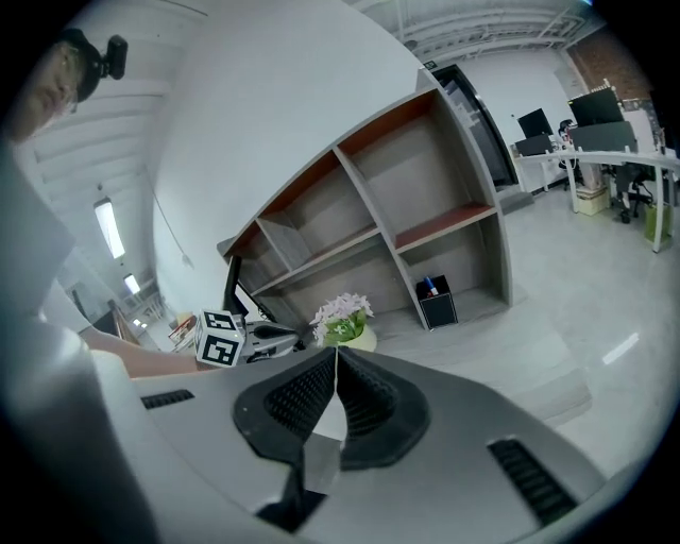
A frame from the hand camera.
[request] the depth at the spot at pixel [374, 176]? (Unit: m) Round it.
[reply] 0.42 metres
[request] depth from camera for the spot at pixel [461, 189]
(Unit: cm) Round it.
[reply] 35 centimetres
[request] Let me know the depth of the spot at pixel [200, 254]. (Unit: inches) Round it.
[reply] 40 inches
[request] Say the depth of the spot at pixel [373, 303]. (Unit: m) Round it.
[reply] 0.63 metres
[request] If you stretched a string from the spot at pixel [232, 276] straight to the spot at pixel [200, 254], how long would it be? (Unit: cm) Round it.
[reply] 83 centimetres
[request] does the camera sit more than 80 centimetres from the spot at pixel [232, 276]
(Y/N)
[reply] N
